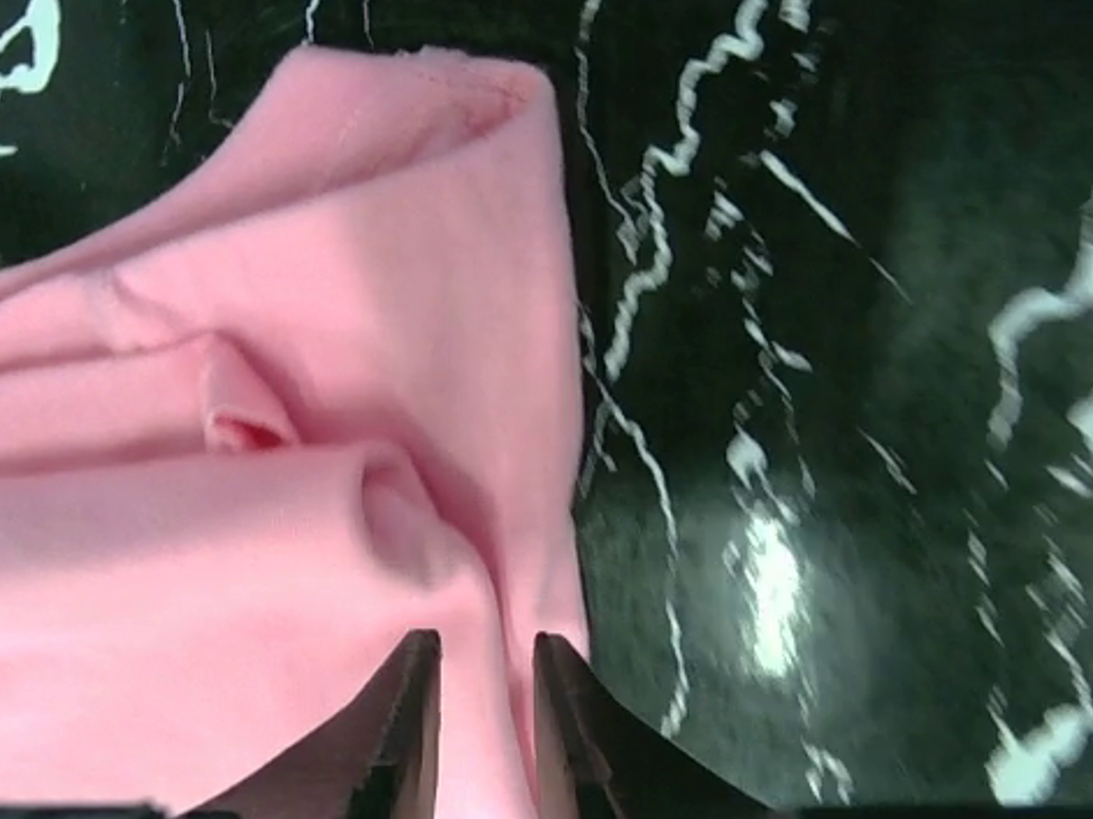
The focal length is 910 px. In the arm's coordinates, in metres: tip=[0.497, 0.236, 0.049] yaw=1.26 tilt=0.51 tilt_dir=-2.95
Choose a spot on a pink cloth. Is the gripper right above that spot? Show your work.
Pink cloth: pixel (100, 513)
Going straight down, the gripper lands at: (525, 575)
Gap right in the image ≈ -0.082 m
Gap up in the image ≈ 0.010 m
Image right, in the arm's axes = (cos(yaw), sin(yaw)) = (cos(1.26), sin(1.26)) = (0.306, 0.952)
Image up, in the arm's axes = (-sin(yaw), cos(yaw)) = (-0.952, 0.306)
Move = gap right × image right + gap up × image up = -0.082 × (0.306, 0.952) + 0.010 × (-0.952, 0.306) = (-0.035, -0.075) m
Target = tip + move = (0.497, 0.236) + (-0.035, -0.075) = (0.462, 0.161) m
Distance to move = √((-0.035)² + (-0.075)²) = 0.083 m
Lined up (within 0.02 m)? 0.083 ≥ 0.02, so no
